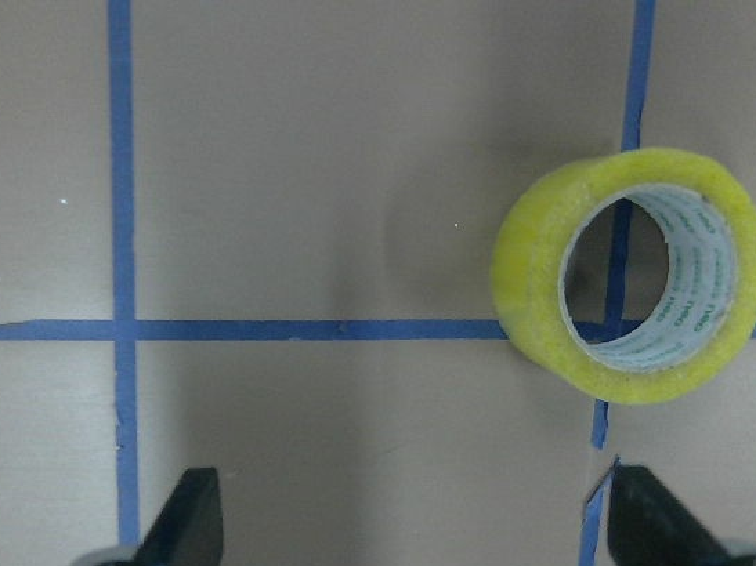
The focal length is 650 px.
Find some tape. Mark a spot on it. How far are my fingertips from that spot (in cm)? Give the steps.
Where the fingertips would meet: pixel (413, 486), depth ≈ 15.9 cm
Tape: pixel (701, 323), depth ≈ 29.9 cm
Ahead = object depth - fingertip depth = 29.9 - 15.9 = 14.0 cm
Right of the fingertips ≈ 14.4 cm
Down from the fingertips ≈ -4.1 cm
Straight-line distance = √(ahead² + right² + down²) = √(14.0² + 14.4² + (-4.1)²) = 20.5 cm
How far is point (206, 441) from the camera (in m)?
0.32
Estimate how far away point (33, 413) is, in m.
0.30
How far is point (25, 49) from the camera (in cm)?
27.6
